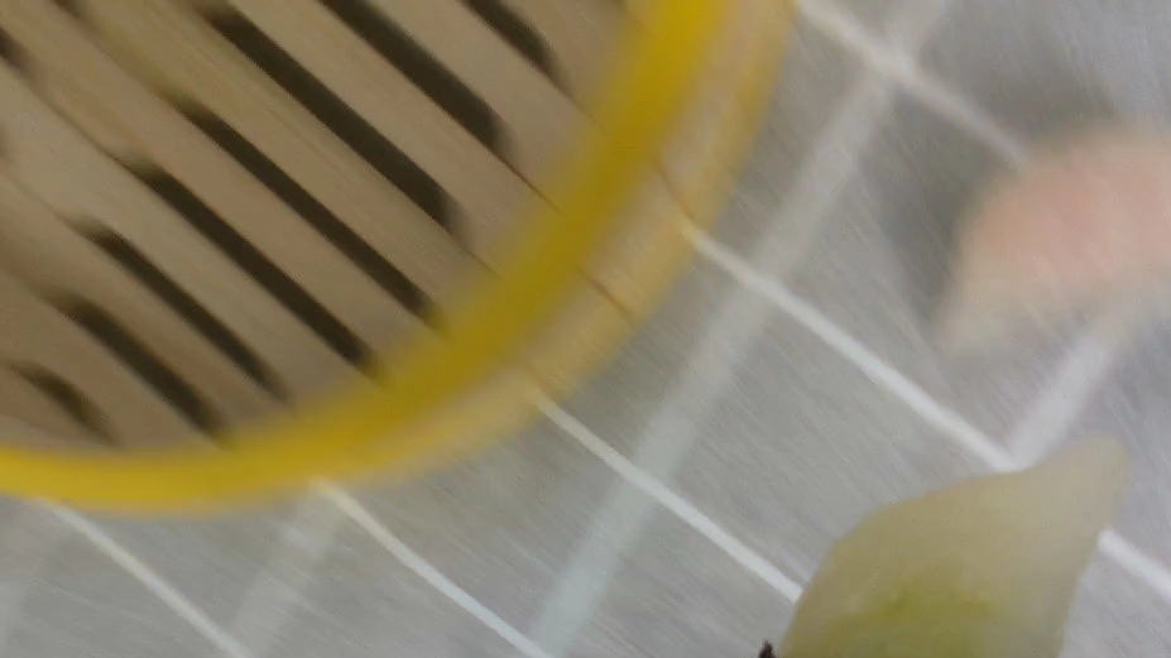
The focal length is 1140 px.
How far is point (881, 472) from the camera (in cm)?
18.7
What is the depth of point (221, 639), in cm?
22.0
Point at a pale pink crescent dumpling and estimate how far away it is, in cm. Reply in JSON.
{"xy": [1095, 225], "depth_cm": 17.3}
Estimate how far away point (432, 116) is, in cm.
16.9
